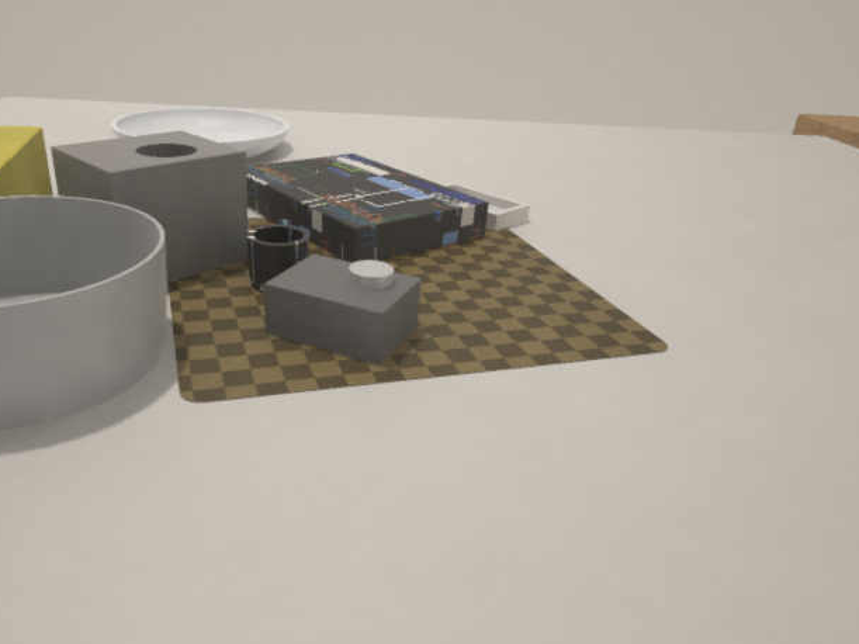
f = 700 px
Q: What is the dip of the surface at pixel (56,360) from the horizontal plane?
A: 86°
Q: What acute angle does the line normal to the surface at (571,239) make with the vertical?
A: 0°
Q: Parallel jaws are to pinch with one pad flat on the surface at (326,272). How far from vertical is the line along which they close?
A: 0°
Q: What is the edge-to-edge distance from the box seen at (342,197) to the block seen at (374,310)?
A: 6.0cm
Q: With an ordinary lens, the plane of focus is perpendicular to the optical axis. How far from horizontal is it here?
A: 64°
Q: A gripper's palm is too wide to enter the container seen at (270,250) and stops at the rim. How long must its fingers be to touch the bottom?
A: 2.4cm
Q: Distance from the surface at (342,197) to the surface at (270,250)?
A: 12.6cm
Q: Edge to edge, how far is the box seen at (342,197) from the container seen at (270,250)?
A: 3.8cm
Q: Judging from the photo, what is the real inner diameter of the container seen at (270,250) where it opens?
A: 3.1cm
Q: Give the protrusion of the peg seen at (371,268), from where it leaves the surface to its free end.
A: 0.7cm
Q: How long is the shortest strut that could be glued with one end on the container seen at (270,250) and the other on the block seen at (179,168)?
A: 2.5cm
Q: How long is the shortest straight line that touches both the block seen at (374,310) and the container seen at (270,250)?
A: 1.2cm
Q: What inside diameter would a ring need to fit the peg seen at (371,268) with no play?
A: 2.4cm
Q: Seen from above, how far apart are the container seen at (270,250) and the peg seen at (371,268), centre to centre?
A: 8.1cm
